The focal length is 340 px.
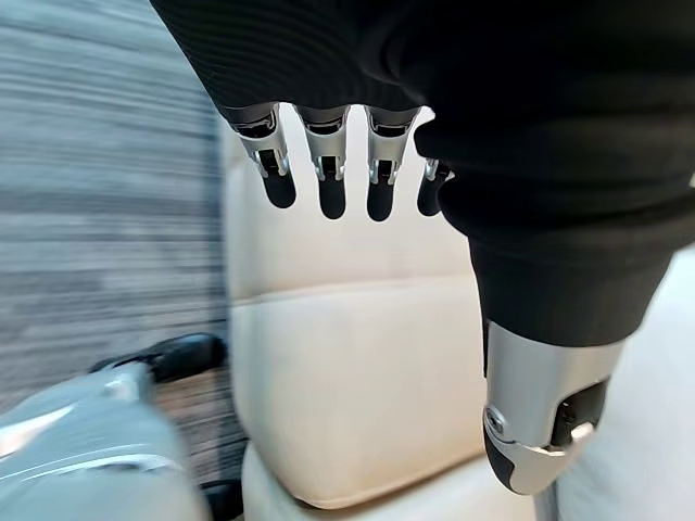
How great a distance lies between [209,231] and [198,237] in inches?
0.81

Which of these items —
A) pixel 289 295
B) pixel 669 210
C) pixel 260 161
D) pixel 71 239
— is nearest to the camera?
pixel 669 210

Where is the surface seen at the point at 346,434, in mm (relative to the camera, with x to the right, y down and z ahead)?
(-8, 131, 289)

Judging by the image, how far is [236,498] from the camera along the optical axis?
58.0 cm

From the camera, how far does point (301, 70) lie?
7.2cm

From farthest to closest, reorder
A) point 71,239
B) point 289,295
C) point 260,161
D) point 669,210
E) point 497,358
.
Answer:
1. point 71,239
2. point 289,295
3. point 260,161
4. point 497,358
5. point 669,210

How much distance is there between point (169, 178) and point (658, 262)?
663 millimetres

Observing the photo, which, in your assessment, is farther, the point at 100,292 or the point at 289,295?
the point at 100,292

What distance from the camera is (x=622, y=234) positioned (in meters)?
0.045

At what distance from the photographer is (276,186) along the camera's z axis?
6.41 inches

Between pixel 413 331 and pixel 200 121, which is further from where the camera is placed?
pixel 200 121

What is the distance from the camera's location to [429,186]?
0.497ft

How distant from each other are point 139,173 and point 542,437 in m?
0.663

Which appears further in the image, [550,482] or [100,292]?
[100,292]

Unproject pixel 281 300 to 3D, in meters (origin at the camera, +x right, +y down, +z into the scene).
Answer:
(-0.067, 0.018, 0.302)

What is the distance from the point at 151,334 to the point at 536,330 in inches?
23.73

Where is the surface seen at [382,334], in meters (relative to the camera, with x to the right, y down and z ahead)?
(0.023, 0.048, 0.297)

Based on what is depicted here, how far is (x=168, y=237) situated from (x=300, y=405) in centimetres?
41.9

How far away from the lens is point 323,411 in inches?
11.40

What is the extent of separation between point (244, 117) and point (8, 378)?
58.8cm

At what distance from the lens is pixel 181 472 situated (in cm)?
21.3

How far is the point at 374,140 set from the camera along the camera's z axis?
0.492 feet

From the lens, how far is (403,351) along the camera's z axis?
30.5cm
